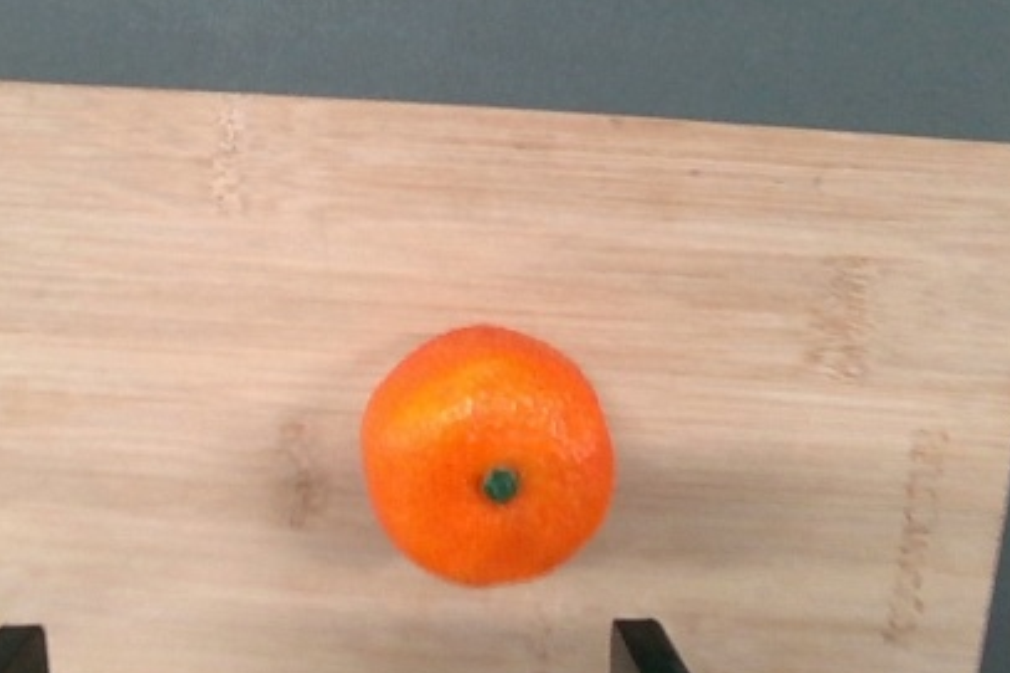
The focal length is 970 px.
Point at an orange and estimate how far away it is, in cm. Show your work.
Pixel: (482, 435)
Edge pixels: (456, 332), (518, 580)
Apparent size = sqrt((518 - 456)**2 + (580 - 332)**2) = 256 px
Actual size ~ 6.5 cm
Distance = focal length * actual size / apparent size = 970 * 6.5 / 256 = 24.6 cm
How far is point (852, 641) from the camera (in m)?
0.29
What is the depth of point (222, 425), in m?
0.29
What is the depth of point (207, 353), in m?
0.29
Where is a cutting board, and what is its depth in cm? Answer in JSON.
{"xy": [179, 279], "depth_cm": 28.7}
